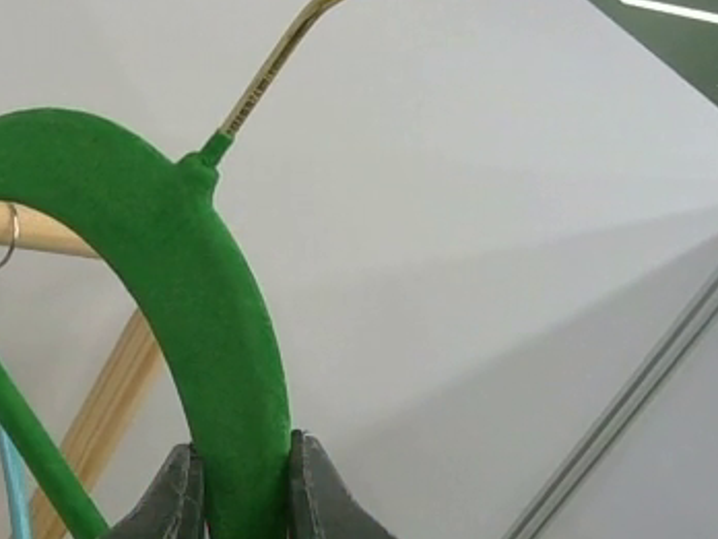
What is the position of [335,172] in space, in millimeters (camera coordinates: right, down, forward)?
(-26, -96, 834)

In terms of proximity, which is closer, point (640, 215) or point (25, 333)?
point (25, 333)

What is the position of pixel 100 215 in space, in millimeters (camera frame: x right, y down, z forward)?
(-42, -9, 130)

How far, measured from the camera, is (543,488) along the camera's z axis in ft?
3.806

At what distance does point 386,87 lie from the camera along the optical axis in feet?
2.684

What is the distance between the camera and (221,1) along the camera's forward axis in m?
0.717

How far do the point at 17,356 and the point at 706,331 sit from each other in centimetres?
85.8

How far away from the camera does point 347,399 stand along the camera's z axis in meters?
0.962

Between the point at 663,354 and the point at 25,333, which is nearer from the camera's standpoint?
the point at 25,333

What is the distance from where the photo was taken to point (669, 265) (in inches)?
42.05

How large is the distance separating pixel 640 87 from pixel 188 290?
893 mm

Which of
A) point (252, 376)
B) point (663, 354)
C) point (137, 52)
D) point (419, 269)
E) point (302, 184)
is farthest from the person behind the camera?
point (663, 354)

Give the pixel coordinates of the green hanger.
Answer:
(188, 248)

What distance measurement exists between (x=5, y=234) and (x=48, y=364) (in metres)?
0.346

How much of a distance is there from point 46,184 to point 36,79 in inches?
24.03

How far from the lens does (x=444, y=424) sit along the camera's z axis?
1038mm

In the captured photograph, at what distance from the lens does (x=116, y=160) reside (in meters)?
0.130

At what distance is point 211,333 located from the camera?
130 millimetres
